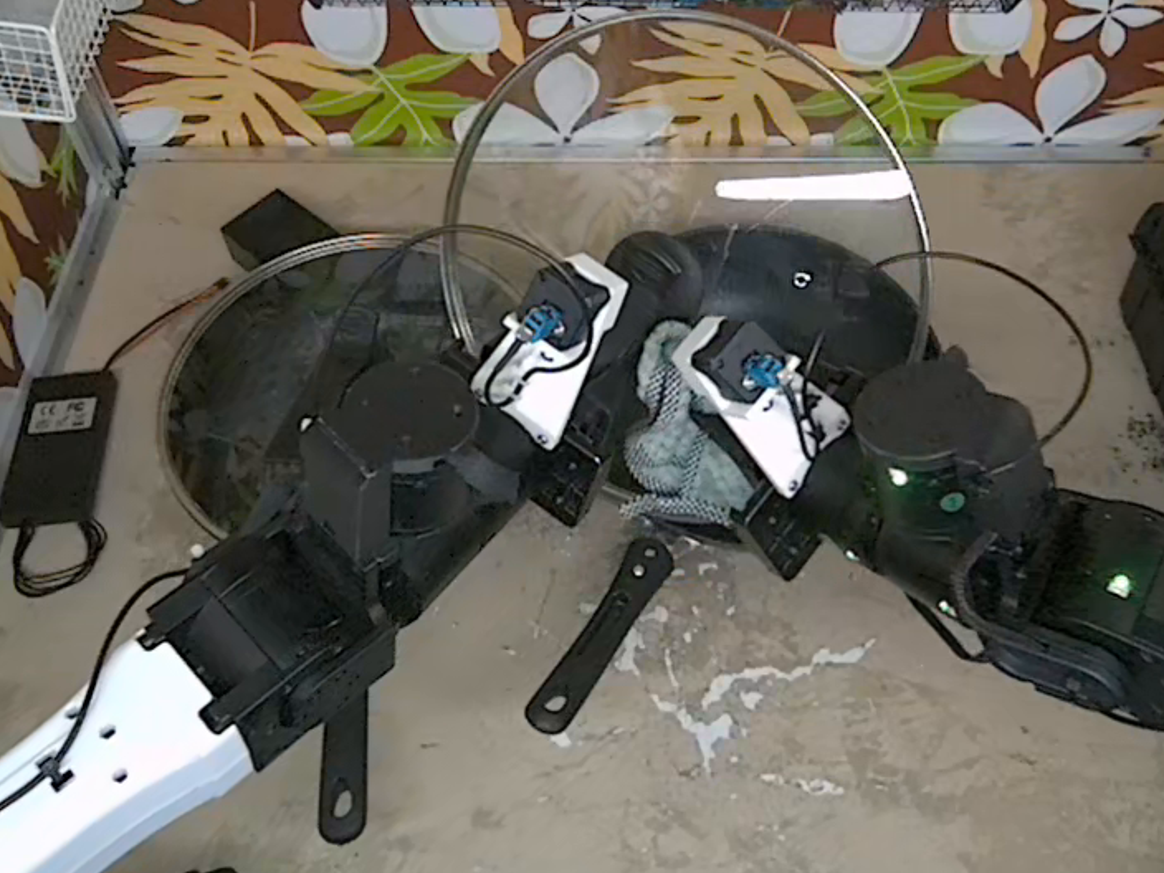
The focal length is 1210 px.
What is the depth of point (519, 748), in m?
0.866
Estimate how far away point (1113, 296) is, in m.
1.123
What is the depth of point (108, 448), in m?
1.017
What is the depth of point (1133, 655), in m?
0.483
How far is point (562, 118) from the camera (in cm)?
125.1
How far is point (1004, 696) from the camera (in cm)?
89.3
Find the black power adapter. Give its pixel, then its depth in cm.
(57, 475), 99.8 cm
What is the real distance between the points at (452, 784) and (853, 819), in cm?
28.1
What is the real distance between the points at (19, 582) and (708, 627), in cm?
53.4
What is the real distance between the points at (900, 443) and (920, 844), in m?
0.463
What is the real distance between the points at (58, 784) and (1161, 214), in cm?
90.0
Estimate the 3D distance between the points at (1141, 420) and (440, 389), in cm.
74.1
